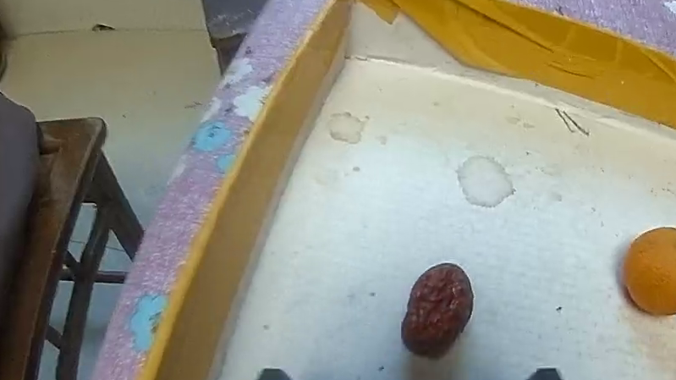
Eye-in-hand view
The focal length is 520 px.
Poking the orange at [666, 272] so it moves away from the image's vertical centre line: left or right side?
[A] right
[B] left
-> B
Would the centre of the photo get closer to the orange at [666, 272] if the orange at [666, 272] were nudged slightly rightward?
[A] no
[B] yes
-> A
